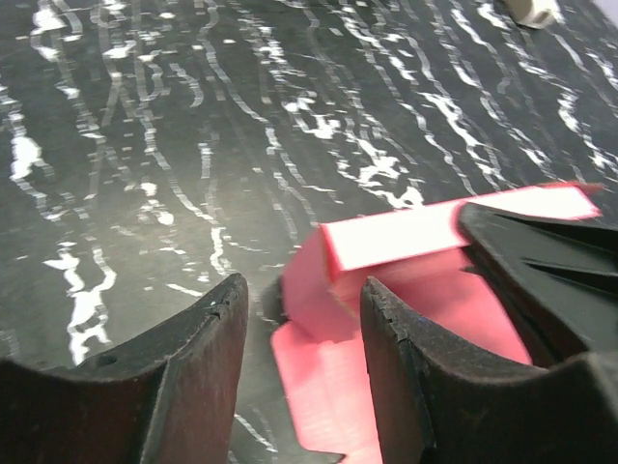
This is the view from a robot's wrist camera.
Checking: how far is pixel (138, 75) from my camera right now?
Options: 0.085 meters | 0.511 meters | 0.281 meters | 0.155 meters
0.281 meters
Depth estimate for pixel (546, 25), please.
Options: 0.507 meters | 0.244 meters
0.507 meters
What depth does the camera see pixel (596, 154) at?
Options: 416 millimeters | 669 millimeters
416 millimeters
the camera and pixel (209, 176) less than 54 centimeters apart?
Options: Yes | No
Yes
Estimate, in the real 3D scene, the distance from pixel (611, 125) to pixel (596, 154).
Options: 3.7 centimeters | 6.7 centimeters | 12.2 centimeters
6.7 centimeters
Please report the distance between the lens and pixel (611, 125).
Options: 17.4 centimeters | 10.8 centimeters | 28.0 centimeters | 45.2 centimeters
45.2 centimeters
